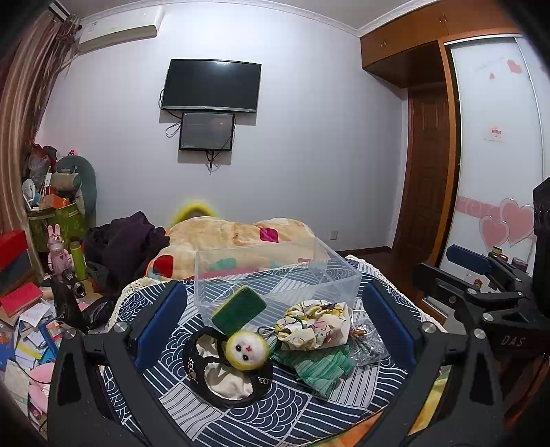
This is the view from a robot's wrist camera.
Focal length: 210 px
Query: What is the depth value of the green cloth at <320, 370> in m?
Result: 0.20 metres
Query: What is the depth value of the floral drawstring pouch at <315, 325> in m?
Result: 0.22 metres
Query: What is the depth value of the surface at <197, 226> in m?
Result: 0.88 metres
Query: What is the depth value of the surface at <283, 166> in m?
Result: 1.71 metres
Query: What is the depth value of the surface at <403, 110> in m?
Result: 1.92 metres
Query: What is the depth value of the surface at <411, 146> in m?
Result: 1.92 metres
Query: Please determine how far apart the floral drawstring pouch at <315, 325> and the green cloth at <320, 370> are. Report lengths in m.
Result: 0.06 metres
